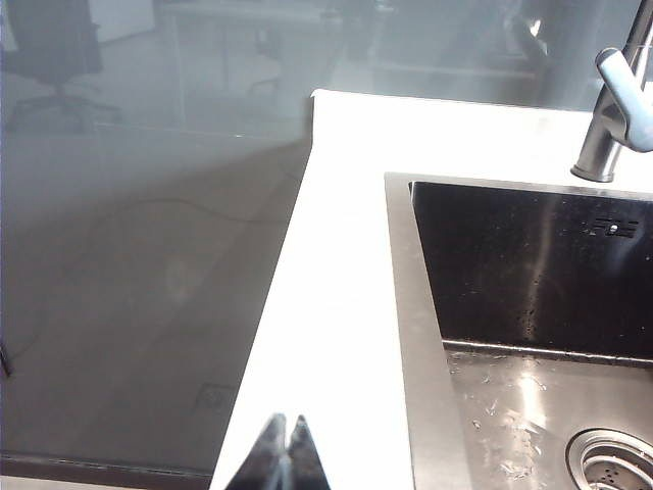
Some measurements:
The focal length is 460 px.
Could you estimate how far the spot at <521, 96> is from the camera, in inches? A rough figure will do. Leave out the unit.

23

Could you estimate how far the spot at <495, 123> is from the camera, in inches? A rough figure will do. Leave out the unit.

23

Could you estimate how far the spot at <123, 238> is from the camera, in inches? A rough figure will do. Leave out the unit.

27

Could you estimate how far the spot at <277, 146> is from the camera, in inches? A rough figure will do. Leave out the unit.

24

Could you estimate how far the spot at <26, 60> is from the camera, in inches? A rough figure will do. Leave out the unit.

23

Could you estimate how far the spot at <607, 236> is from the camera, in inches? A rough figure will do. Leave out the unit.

19

